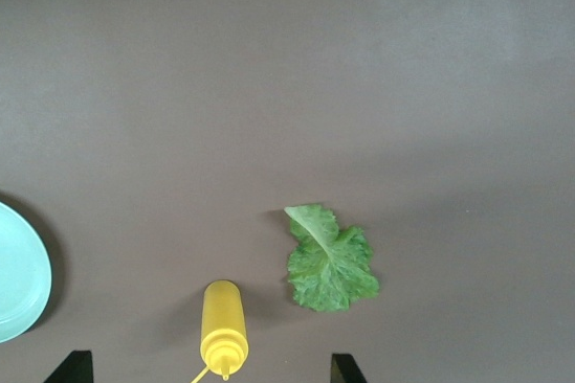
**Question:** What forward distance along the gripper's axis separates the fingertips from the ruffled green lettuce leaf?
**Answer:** Approximately 34.6 centimetres.

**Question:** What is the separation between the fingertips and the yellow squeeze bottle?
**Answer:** Something like 24.5 centimetres.

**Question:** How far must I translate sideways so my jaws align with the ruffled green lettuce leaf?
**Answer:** Around 12.4 centimetres right.

